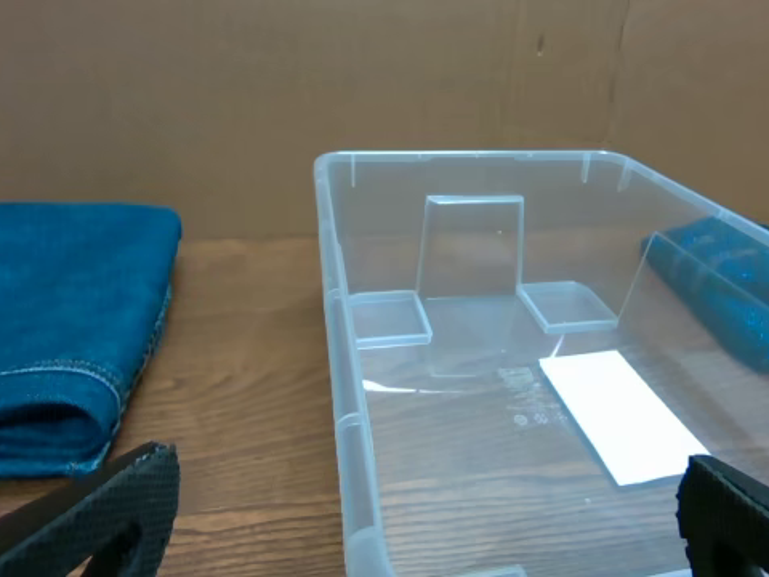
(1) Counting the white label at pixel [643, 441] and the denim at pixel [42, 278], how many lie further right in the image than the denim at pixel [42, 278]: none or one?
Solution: One.
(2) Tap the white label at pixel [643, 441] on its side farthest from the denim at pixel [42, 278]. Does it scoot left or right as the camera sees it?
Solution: Left.
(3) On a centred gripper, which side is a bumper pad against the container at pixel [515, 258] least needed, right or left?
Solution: Left.
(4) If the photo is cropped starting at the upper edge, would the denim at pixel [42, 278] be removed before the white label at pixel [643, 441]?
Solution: Yes.
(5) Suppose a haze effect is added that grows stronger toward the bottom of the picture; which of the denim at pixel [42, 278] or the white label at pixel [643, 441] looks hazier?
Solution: The white label.
